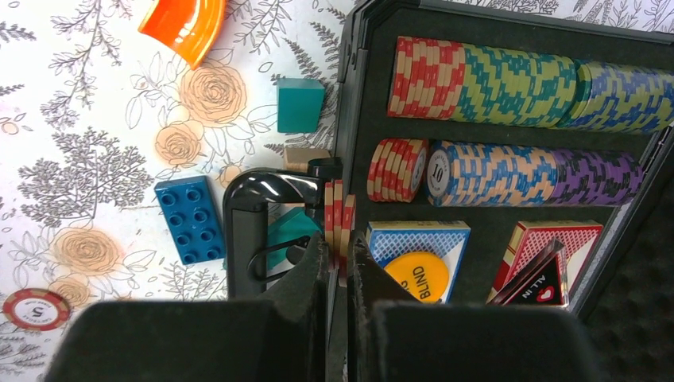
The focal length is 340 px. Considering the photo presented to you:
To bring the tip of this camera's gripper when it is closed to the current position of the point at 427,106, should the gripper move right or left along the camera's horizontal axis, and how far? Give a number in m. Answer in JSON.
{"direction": "right", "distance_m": 0.044}

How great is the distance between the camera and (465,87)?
166 mm

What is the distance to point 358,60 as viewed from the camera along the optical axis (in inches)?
6.54

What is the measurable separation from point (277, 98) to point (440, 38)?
0.309 feet

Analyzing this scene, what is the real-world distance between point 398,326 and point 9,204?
0.284m

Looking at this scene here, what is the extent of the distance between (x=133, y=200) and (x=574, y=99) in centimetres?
27.5

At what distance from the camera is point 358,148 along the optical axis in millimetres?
186

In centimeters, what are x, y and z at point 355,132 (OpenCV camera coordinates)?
(0.8, -3.3, 18.1)

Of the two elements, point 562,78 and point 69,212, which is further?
point 69,212

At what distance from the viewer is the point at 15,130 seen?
198 millimetres

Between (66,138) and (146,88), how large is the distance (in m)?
0.059

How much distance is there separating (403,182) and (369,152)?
25 millimetres

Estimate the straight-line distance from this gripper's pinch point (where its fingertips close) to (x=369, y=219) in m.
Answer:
0.060

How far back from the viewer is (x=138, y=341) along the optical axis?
31 mm

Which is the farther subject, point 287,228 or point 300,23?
point 287,228

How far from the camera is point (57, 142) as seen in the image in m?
0.205

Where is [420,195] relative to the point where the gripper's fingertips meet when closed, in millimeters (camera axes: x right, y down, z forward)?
(50, -18, 62)

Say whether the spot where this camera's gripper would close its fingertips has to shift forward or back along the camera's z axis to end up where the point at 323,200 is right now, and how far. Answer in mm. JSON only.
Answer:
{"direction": "forward", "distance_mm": 58}

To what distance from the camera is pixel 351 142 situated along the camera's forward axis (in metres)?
0.183

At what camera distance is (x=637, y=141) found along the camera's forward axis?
0.219m

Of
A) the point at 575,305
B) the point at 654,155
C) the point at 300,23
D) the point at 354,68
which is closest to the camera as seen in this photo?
the point at 354,68

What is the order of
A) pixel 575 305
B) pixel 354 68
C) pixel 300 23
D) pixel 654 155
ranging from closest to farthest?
pixel 354 68 < pixel 300 23 < pixel 654 155 < pixel 575 305

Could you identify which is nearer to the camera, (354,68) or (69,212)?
(354,68)

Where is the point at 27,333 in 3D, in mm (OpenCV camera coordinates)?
(-240, 106, 261)

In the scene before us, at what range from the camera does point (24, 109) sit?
194mm

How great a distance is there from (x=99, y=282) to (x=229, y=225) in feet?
0.413

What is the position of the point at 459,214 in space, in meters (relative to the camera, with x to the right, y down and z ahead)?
(0.076, 0.012, 0.219)
